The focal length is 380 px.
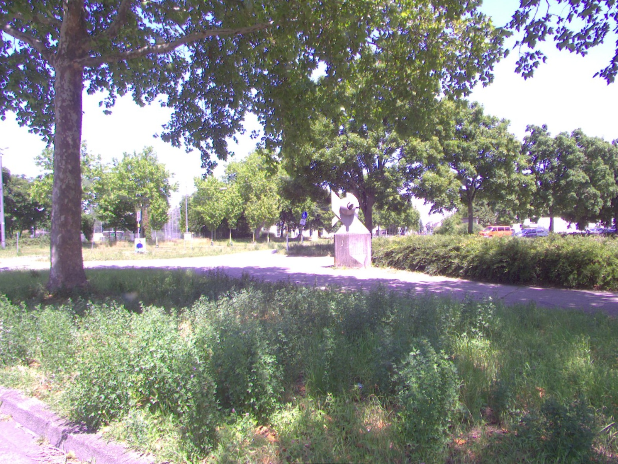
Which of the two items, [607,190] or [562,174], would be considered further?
[562,174]

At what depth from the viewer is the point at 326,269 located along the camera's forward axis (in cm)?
1627

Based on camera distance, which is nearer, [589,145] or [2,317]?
[2,317]

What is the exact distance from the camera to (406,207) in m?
30.2

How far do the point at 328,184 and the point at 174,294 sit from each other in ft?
57.8

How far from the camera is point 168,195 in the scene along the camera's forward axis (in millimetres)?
56939

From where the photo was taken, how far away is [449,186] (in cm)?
2283

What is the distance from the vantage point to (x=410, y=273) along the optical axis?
13.5 meters

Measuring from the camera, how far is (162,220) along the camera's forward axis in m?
46.0

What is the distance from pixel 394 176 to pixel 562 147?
686 inches

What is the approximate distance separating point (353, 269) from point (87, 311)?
10.8 meters

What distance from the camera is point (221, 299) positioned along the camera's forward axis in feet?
23.6

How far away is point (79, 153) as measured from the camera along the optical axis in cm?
867

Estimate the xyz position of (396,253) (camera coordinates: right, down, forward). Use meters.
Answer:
(3.52, 0.84, 15.06)

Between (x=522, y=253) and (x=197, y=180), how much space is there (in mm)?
58287

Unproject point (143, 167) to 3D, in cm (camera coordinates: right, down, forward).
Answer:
(-2280, -861, 5348)

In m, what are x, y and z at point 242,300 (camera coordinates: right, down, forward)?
(-1.22, 1.22, 7.02)

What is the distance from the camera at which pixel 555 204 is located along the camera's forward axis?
28997 millimetres

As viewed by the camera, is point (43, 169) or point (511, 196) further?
point (43, 169)

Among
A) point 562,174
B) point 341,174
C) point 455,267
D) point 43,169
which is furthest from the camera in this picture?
point 43,169

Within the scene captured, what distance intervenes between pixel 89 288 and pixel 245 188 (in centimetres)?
5558

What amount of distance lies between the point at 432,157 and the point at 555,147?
13.5 meters

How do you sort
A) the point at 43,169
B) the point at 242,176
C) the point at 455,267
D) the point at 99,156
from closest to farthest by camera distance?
1. the point at 455,267
2. the point at 43,169
3. the point at 99,156
4. the point at 242,176
